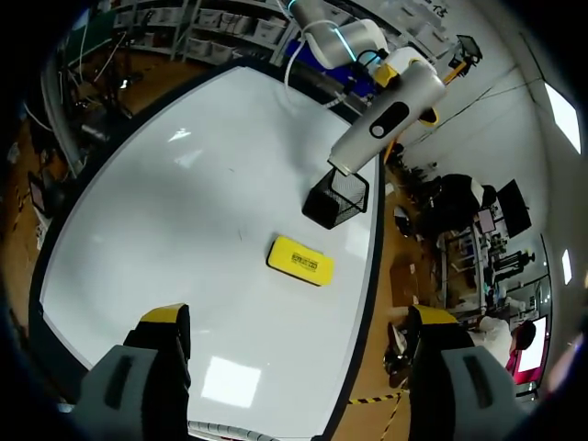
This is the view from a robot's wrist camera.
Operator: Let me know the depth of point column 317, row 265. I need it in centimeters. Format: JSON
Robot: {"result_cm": 31.3}
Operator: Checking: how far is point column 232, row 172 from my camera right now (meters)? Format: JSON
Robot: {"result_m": 0.333}
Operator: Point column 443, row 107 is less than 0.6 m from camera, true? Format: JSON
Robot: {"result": false}
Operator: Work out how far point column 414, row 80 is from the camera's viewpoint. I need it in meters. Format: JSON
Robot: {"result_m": 0.128}
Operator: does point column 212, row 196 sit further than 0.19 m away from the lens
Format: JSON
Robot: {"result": true}
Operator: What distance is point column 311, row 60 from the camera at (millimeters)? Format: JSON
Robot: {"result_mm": 1191}
